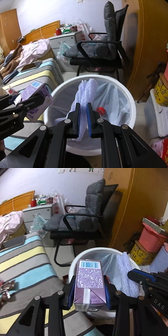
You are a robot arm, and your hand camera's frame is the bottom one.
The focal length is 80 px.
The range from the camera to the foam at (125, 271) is 14.8 centimetres.
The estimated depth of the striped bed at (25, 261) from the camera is 21.0 centimetres.
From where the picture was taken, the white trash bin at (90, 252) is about 27.7 centimetres away.
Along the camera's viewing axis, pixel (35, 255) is 23.3 centimetres out.
